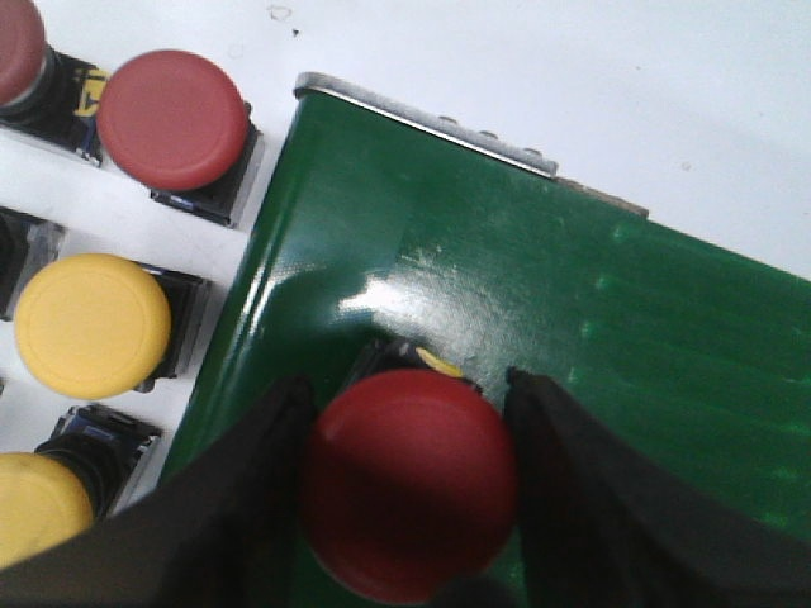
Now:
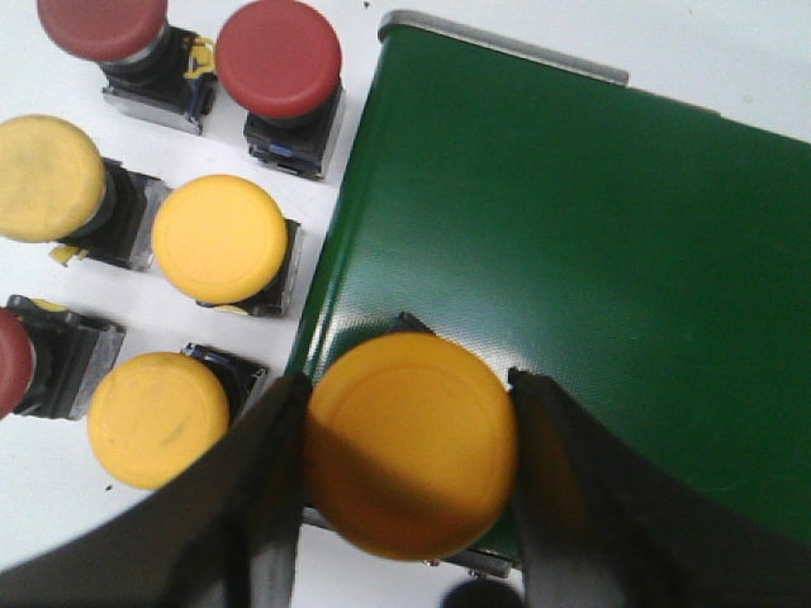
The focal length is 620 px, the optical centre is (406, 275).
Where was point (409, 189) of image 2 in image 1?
[315, 275]
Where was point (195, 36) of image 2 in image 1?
[90, 67]
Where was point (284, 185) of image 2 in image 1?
[191, 229]
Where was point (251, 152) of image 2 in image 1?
[153, 197]
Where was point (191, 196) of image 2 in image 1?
[60, 279]
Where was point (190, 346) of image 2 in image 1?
[72, 411]
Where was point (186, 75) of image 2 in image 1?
[77, 112]
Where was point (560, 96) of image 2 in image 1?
[484, 183]
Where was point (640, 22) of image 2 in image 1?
[584, 77]
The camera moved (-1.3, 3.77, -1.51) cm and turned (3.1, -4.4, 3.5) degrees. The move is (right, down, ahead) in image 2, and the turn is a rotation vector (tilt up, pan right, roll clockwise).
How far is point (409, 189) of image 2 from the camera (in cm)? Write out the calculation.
Match in image 1: (315, 275)
Lens distortion: small
With the camera's turn undone = (315, 275) rotated by (-3.1, 4.4, -3.5) degrees = (364, 313)
Parallax in y = 313 - 189 = 124 px
Pixels from centre = 313 - 275 = 38 px
Depth = (focal length * move down - pixels from centre * move ahead) / parallax = (620 * 3.77 - 38 * (-1.51)) / 124 = (2337.4 - (-57.38)) / 124 = 2394.78 / 124 = 19.3 cm
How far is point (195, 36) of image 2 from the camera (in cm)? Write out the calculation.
Match in image 1: (90, 67)
Lens distortion: small
With the camera's turn undone = (90, 67) rotated by (-3.1, 4.4, -3.5) degrees = (142, 127)
Parallax in y = 127 - 36 = 91 px
Pixels from centre = 127 - 275 = -148 px
Depth = (focal length * move down - pixels from centre * move ahead) / parallax = (620 * 3.77 - (-148) * (-1.51)) / 91 = (2337.4 - 223.48) / 91 = 2113.92 / 91 = 23.2 cm
